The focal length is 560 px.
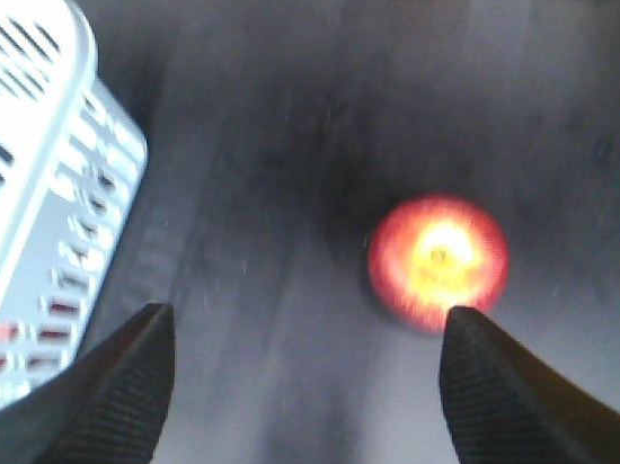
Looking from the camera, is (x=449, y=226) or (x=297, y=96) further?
(x=297, y=96)

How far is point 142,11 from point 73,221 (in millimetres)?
223

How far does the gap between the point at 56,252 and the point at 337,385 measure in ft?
0.622

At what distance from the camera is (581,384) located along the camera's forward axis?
1.152 feet

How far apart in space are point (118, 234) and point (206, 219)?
64 mm

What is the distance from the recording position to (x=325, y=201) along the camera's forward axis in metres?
0.402

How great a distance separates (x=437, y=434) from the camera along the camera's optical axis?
35.4 cm

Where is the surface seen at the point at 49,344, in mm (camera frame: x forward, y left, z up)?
(347, 158, -68)

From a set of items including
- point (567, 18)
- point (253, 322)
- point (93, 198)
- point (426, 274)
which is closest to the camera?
point (426, 274)

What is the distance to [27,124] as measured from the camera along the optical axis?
44.2cm

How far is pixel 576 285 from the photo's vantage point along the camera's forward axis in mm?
366

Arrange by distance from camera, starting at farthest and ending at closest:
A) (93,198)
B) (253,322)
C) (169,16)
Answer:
(169,16) > (253,322) > (93,198)

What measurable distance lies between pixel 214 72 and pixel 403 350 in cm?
25.5

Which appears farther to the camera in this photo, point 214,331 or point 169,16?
point 169,16

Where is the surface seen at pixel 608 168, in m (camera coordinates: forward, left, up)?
(0.384, -0.205, 0.044)

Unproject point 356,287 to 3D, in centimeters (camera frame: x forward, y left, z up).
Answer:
(38.3, -3.3, -3.8)

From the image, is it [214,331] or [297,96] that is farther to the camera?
[297,96]

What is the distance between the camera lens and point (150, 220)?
41.2cm

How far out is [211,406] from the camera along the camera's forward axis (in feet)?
1.228

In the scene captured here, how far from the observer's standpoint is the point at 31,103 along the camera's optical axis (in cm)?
43.3

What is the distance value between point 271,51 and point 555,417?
0.404 meters

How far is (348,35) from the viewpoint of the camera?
435mm

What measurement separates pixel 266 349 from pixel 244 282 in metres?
0.049
